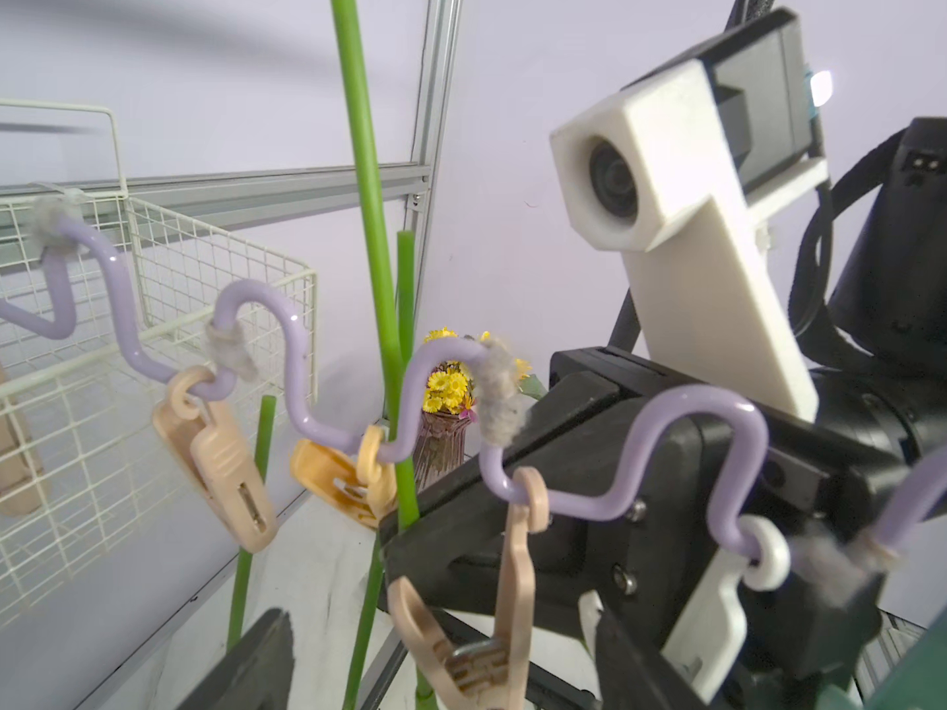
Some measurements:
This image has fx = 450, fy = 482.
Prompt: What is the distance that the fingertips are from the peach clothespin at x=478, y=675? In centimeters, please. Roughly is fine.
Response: Right now, the peach clothespin at x=478, y=675 is 2 centimetres from the gripper tips.

